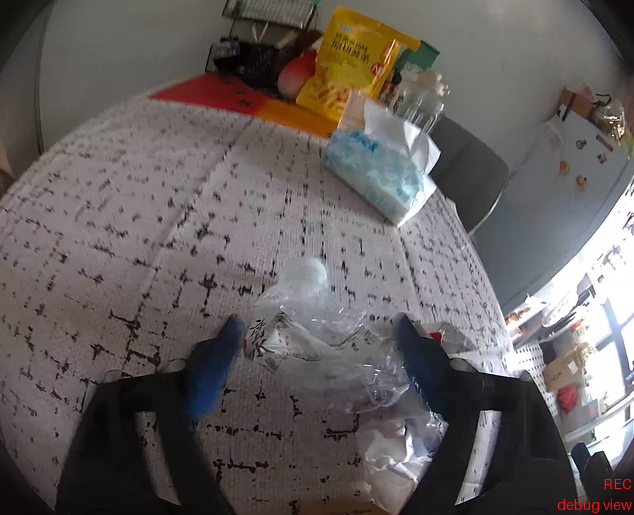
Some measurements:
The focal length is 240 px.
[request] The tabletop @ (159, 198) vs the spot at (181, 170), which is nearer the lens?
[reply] The tabletop @ (159, 198) is nearer.
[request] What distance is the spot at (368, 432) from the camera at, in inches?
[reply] Estimated at 4.8 in.
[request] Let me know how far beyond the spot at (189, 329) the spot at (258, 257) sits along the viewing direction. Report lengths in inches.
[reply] About 2.1 in.
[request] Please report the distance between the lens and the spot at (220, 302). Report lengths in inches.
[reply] Somewhere near 5.7 in.
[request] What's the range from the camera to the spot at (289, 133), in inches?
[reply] The spot at (289, 133) sits about 14.0 in away.
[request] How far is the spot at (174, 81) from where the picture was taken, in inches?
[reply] Roughly 15.9 in from the viewpoint.
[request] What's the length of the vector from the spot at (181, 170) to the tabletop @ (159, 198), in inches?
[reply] Best guess: 1.9 in.
